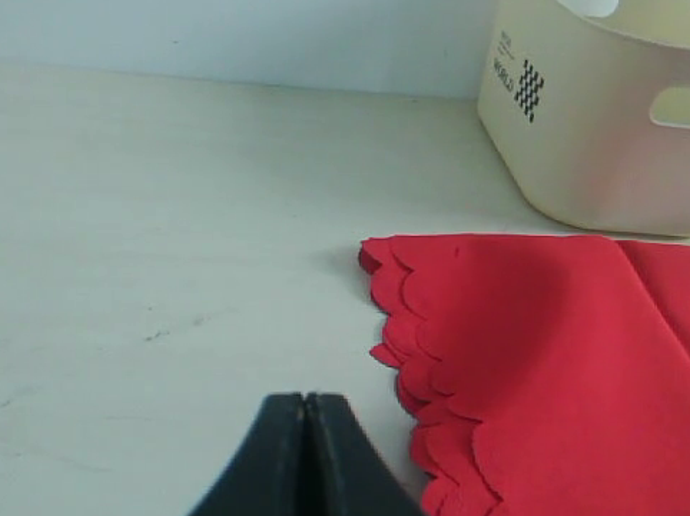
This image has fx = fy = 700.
**From the camera's point of view, is the spot at [507, 308] or the spot at [176, 143] farther away?**
spot at [176, 143]

**Which is farther out, the spot at [248, 468] or the spot at [274, 145]?**
spot at [274, 145]

**How far would I have to move to get from the spot at [248, 468] to the spot at [176, 143] in a straight line? (in cm) Round it. Leave out the unit.**
49

